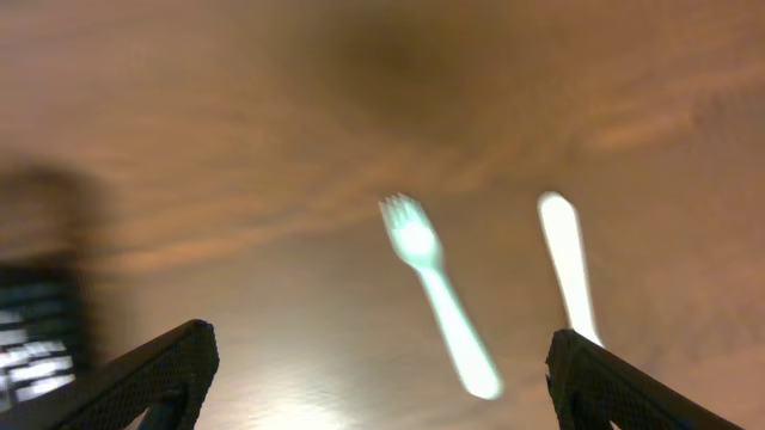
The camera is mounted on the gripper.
Query: From the camera's perspective, does the hand sit right or left of the white plastic utensil handle seen at (476, 369)?
Result: Left.
Query: Looking at this image, would you say the fork seen at (415, 240) sits within 0.3 metres of the gripper's fingertips in a direct line?
Result: Yep.
Query: Direction in the image for moving the fork seen at (415, 240) to the white plastic utensil handle seen at (476, 369)? Answer up or down.
Result: Down.
Query: Would advancing the gripper 0.06 metres along its pointing direction leave the fingertips short of the point level with the white plastic utensil handle seen at (476, 369)?
Result: Yep.
